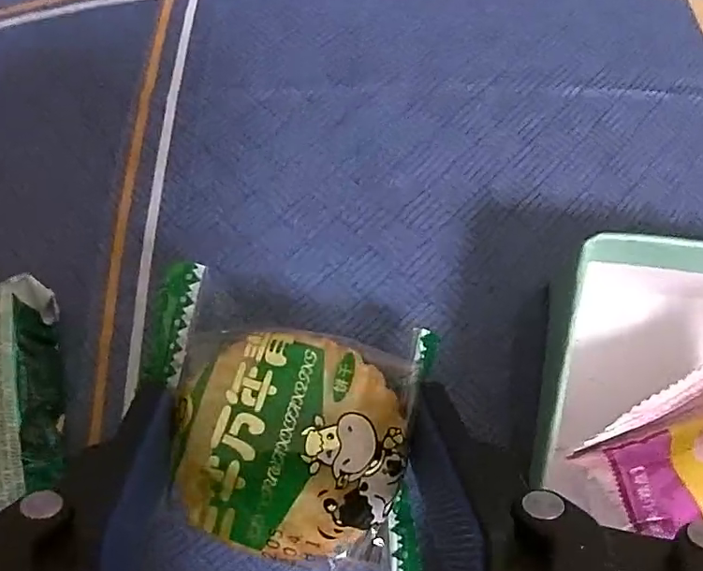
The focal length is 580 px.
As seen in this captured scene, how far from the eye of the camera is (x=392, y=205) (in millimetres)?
158

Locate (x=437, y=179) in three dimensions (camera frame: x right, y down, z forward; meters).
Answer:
(0.025, -0.030, 0.160)

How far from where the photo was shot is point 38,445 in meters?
0.13

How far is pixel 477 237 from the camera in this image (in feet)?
0.51

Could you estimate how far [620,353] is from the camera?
0.457 feet

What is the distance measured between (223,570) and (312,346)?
0.218ft

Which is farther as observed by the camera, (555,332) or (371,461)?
(555,332)

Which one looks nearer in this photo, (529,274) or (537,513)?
(537,513)

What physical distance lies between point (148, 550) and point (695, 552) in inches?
4.96

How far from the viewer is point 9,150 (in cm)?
17.0

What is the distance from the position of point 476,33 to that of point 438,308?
94mm

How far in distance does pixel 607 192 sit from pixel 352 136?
0.08m

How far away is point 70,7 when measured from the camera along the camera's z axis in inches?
7.41

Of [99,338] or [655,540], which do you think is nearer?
[655,540]

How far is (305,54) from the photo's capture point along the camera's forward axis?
0.17m

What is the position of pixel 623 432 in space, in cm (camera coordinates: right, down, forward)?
(6.0, 3.2, 11.3)

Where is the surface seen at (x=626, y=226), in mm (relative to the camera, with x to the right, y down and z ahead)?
(81, -16, 154)

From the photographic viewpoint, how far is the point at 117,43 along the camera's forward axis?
0.18 m

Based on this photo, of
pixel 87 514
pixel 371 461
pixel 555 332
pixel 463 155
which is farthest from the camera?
pixel 463 155

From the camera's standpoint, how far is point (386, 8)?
17.8cm

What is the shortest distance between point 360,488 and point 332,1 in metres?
0.15

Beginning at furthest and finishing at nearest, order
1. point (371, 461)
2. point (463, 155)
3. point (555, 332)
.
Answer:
point (463, 155) > point (555, 332) > point (371, 461)

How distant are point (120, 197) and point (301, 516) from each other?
10.9cm
